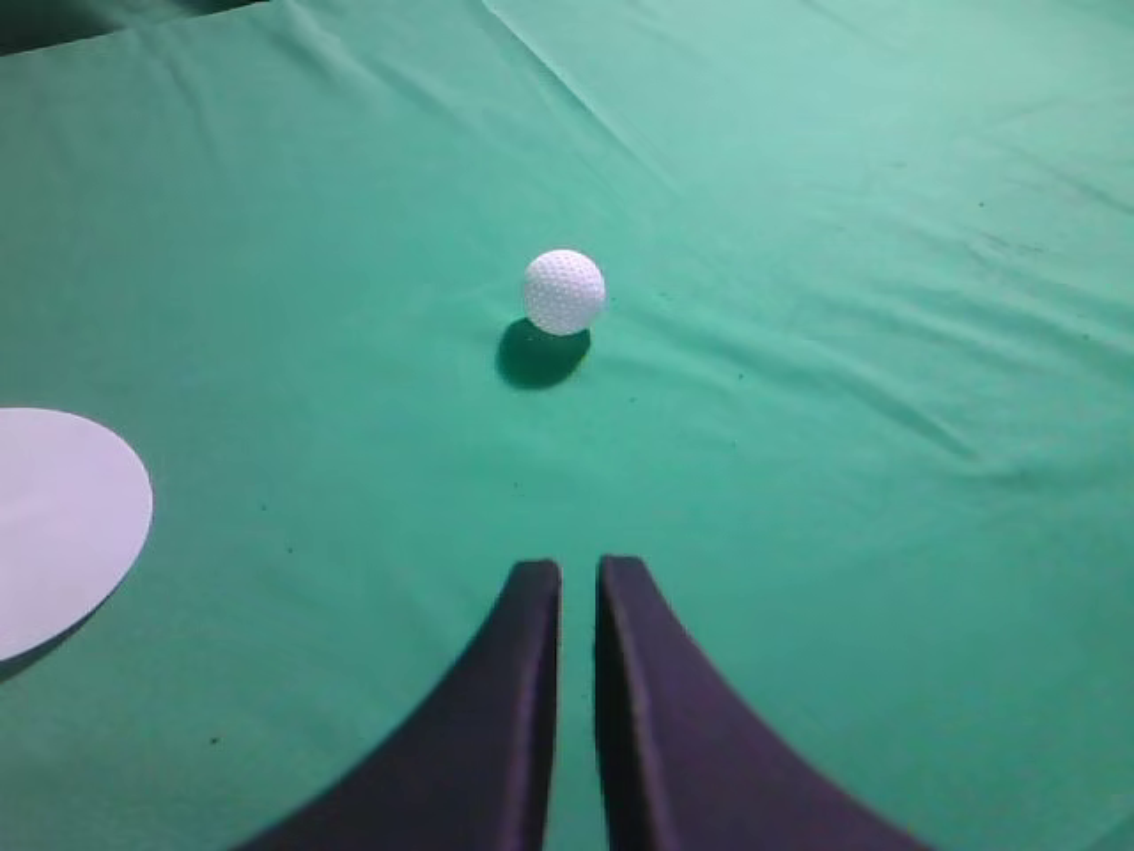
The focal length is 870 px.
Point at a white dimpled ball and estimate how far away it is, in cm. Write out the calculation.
Position in the image: (564, 291)
Edges: (565, 250), (565, 334)
Size in the image = 334 - 250 = 84 px
Real size ≈ 3.8 cm
Depth = focal length * real size / size in the image = 870 * 3.8 / 84 = 39.4 cm
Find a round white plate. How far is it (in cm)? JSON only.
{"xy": [77, 497], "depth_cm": 34.3}
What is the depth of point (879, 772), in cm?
28.4
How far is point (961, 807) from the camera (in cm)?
27.7
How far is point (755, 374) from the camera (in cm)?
40.2
